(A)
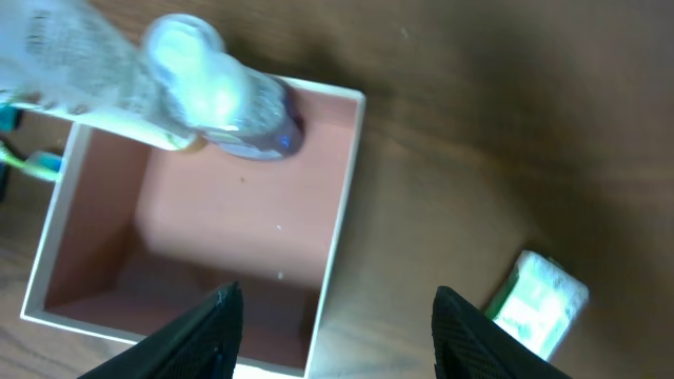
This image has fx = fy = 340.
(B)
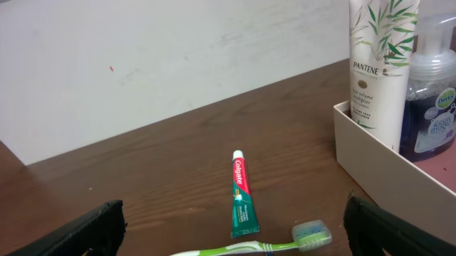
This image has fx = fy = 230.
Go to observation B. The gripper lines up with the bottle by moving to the right.
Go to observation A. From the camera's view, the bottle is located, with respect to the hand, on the left.
